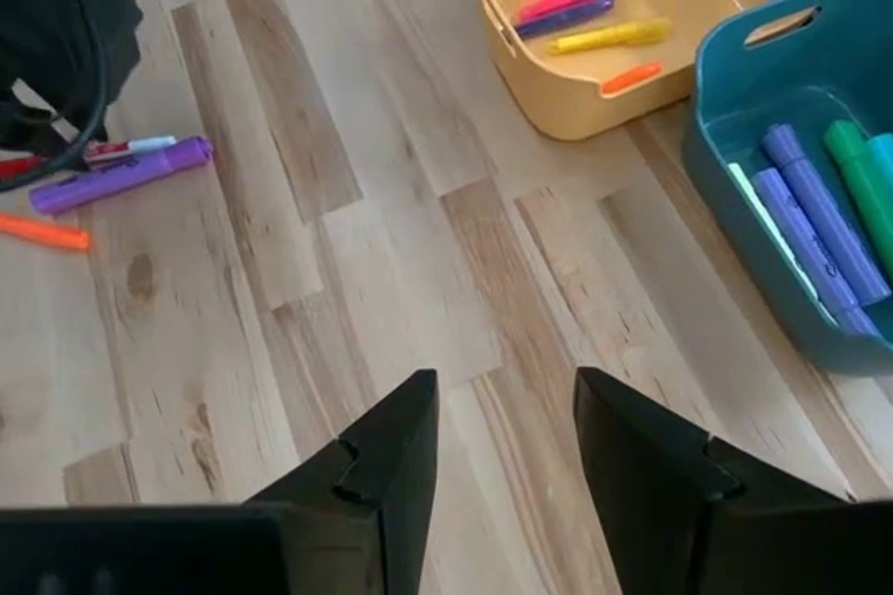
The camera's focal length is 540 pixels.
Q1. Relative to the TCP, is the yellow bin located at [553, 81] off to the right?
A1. yes

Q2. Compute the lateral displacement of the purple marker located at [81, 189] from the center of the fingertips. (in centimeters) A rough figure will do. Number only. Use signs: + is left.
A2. 27

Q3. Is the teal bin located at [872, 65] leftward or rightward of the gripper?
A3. right

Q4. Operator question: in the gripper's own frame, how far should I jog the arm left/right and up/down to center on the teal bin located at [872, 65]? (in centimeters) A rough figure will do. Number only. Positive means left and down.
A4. -24, -7

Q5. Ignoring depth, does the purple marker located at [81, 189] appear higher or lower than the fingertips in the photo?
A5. higher

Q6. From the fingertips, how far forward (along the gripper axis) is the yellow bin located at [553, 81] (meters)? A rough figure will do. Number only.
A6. 0.22

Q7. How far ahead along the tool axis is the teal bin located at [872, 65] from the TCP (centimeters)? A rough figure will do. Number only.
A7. 26

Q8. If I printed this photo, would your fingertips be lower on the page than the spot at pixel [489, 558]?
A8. no

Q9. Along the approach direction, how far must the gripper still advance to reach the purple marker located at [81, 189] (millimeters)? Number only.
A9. 264

